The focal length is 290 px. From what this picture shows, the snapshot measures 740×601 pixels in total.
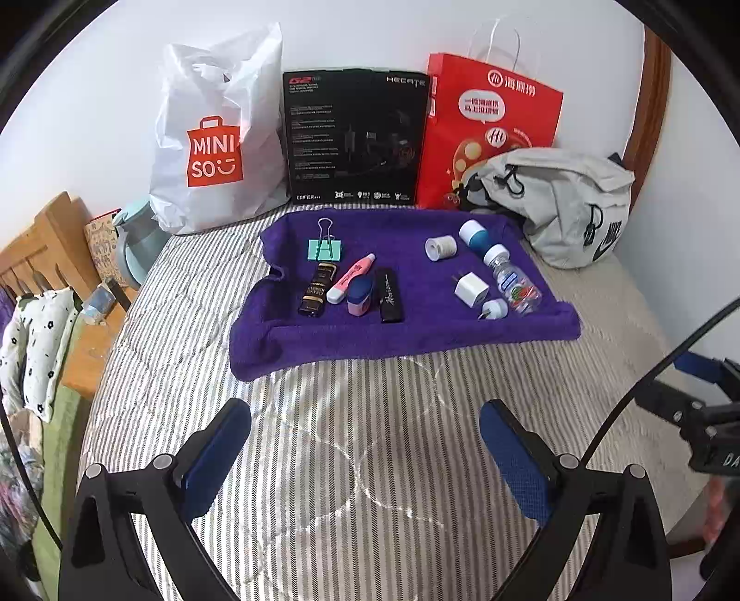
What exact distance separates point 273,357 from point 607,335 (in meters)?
0.436

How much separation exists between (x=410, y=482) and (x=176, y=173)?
48.6 cm

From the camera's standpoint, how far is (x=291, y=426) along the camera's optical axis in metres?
0.229

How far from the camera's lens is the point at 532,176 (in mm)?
318

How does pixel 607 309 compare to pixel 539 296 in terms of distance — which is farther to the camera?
pixel 607 309

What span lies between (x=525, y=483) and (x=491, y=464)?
167 millimetres

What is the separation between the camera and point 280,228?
34.7 cm

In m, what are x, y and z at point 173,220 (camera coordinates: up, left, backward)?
(0.164, 0.315, -0.367)

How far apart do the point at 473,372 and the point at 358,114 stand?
0.375m

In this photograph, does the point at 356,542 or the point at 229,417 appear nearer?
the point at 229,417

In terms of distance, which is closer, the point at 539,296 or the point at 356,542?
the point at 356,542

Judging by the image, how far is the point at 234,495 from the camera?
18.5cm

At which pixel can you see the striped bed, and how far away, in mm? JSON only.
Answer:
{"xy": [370, 462], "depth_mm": 211}

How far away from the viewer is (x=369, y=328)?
0.252 metres

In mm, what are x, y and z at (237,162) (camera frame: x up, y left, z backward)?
(215, 175, -314)

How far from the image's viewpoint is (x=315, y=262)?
35.0cm

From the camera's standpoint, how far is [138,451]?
192 mm

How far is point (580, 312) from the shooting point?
0.322 metres
